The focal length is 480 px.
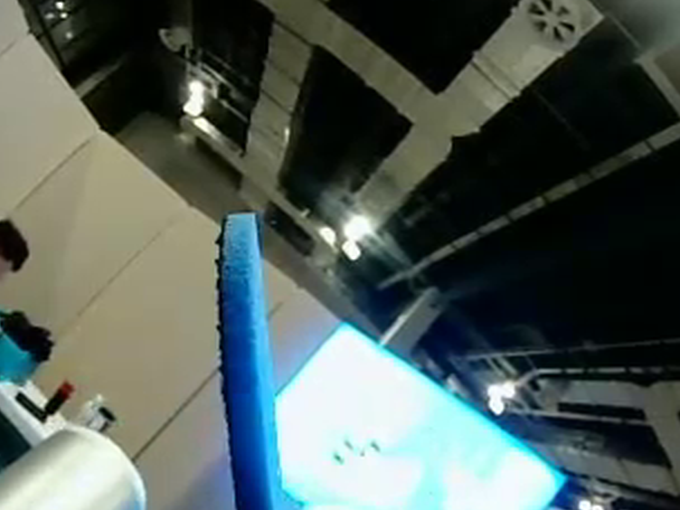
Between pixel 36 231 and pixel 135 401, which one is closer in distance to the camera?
pixel 135 401

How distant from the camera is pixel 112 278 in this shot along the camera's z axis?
217.8 centimetres

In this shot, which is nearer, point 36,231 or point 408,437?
point 408,437

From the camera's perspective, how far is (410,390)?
161.0 cm

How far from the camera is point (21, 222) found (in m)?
2.217

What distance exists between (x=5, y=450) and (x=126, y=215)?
1.362 m

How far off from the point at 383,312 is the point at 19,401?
624.1cm

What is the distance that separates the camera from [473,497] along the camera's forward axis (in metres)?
1.318

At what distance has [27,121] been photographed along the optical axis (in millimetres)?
2098

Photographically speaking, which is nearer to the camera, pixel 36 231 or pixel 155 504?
pixel 155 504

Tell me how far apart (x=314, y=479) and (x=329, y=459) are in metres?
0.091

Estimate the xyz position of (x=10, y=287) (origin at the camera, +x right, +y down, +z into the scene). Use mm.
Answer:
(-1723, 80, 2066)

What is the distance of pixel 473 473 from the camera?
4.490ft

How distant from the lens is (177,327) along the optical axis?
6.915 feet

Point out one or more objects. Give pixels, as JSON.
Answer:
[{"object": "insole", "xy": [249, 405]}]

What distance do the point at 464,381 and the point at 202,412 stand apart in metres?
5.850

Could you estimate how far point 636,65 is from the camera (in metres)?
2.705

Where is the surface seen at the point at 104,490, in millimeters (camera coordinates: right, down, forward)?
(-155, 150, 254)
